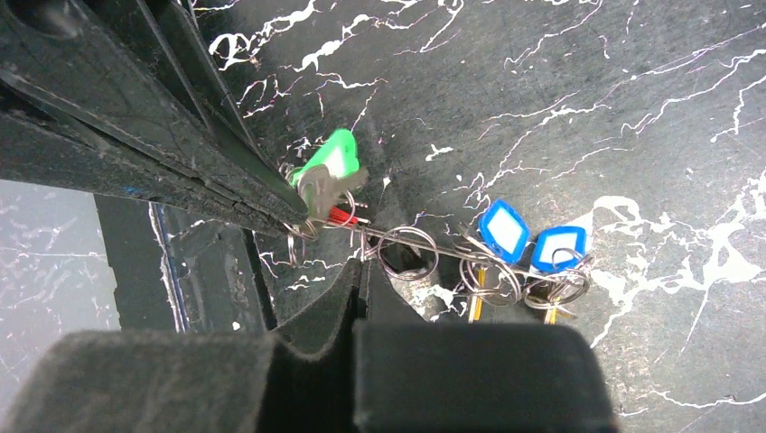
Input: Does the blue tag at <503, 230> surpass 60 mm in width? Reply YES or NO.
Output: NO
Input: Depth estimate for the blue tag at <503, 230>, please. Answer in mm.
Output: Approximately 212 mm
